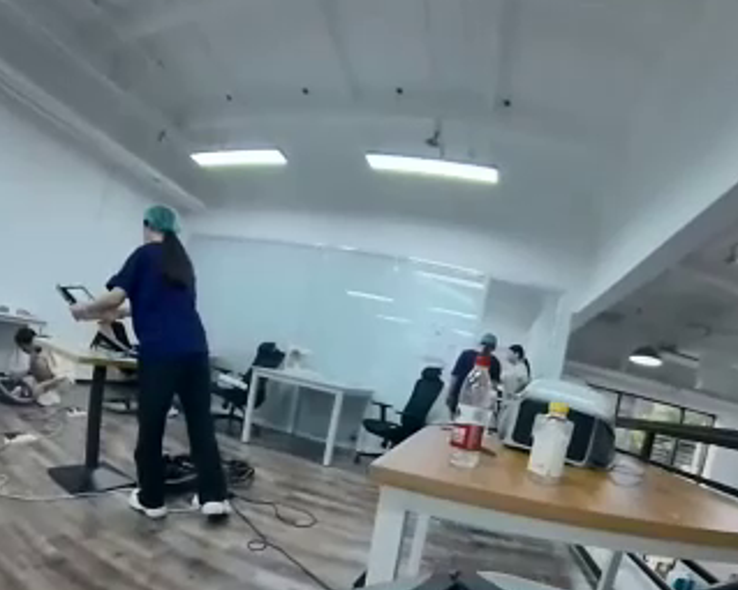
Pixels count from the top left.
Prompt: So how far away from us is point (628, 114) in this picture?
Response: About 269.6 cm.

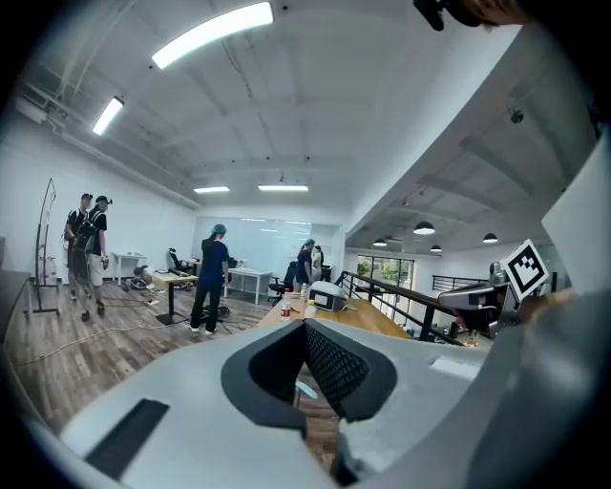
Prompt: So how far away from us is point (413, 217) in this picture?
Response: About 509.6 cm.

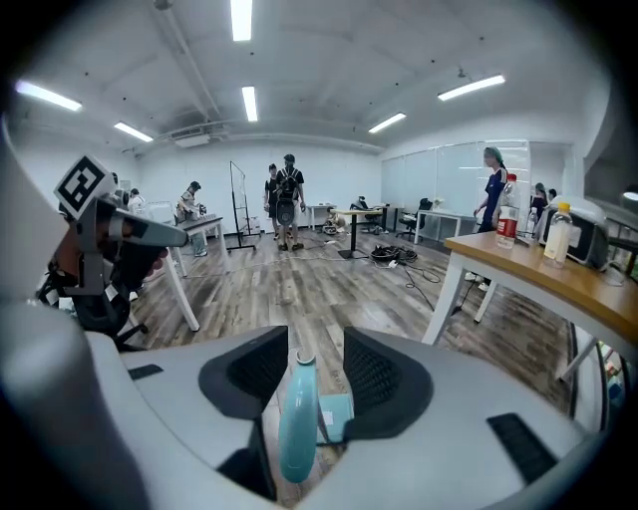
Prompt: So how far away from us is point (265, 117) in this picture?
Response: About 302.7 cm.

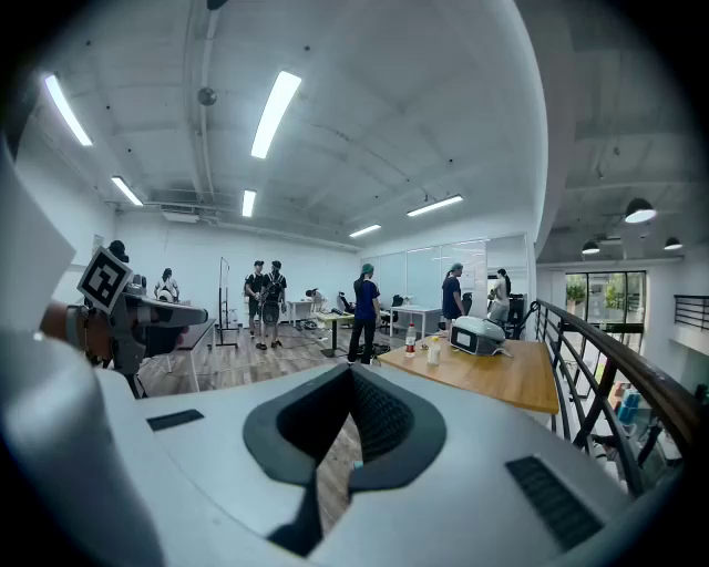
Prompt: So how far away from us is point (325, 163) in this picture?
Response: About 306.1 cm.

